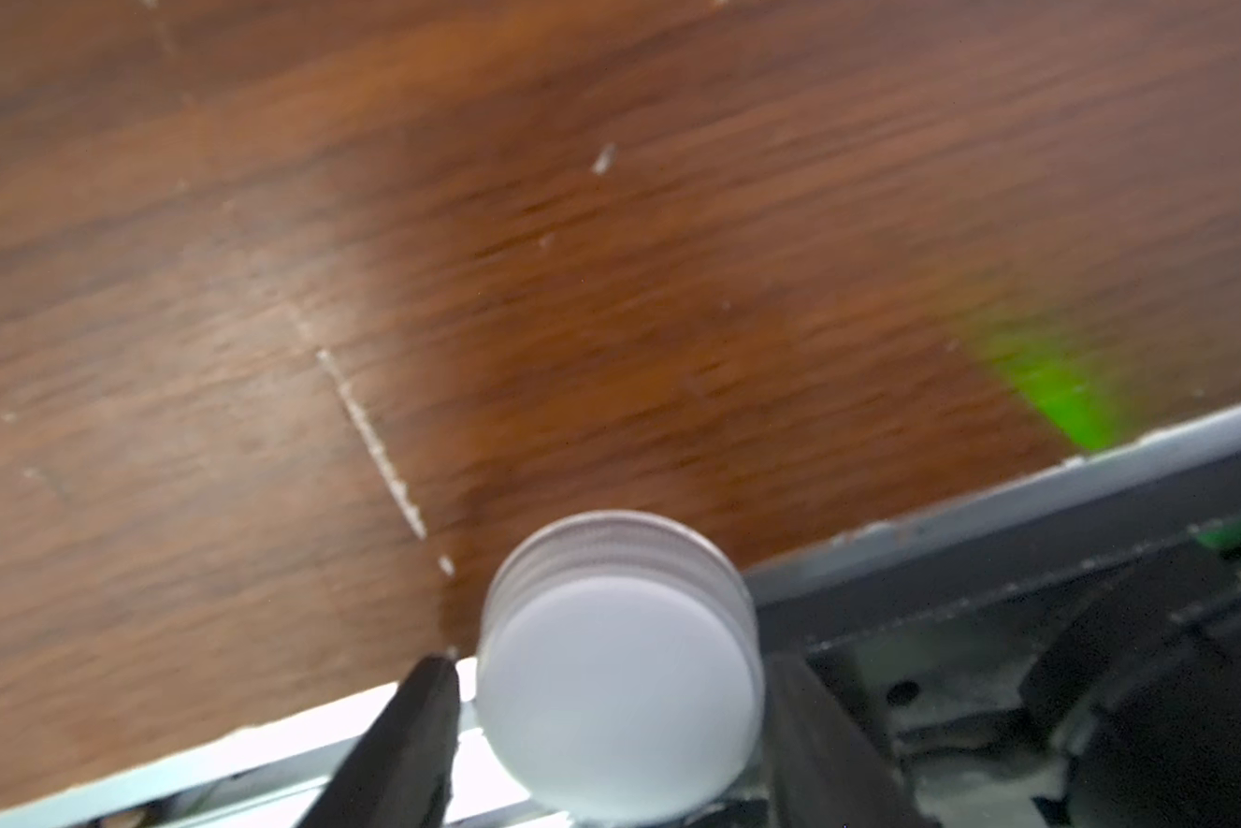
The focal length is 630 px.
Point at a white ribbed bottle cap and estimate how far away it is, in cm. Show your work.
Position in the image: (616, 658)
Endpoints: (477, 659), (761, 675)
Size in the image = √((761 - 477)² + (675 - 659)²) = 284 px
Actual size ≈ 3.7 cm
Depth = focal length × actual size / size in the image = 630 × 3.7 / 284 = 8.2 cm
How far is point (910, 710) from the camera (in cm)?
10.0
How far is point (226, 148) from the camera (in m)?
0.072
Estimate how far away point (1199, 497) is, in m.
0.100
